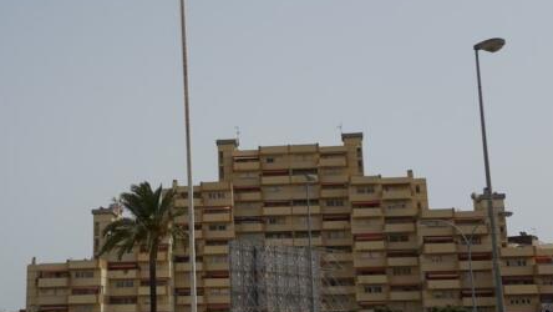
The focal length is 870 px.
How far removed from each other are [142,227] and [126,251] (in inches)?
147

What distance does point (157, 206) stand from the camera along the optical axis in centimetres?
6034

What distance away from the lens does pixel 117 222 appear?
6092 cm

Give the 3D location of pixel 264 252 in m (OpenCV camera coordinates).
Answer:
(-0.93, 7.04, 63.90)

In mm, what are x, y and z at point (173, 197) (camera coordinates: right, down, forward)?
(-7307, 2963, 61132)

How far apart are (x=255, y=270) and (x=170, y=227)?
22.5ft

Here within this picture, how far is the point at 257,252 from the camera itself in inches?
2487

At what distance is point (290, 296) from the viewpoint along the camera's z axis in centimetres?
6672

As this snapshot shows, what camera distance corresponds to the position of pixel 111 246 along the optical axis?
60318 mm

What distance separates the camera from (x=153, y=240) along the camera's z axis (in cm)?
6043

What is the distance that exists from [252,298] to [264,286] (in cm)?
182

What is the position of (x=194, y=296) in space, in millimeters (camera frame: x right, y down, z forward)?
(-2089, 3560, 22062)

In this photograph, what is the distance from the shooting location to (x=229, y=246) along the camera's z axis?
61479 millimetres

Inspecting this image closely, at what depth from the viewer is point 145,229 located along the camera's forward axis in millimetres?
60267

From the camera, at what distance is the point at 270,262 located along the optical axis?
6474cm
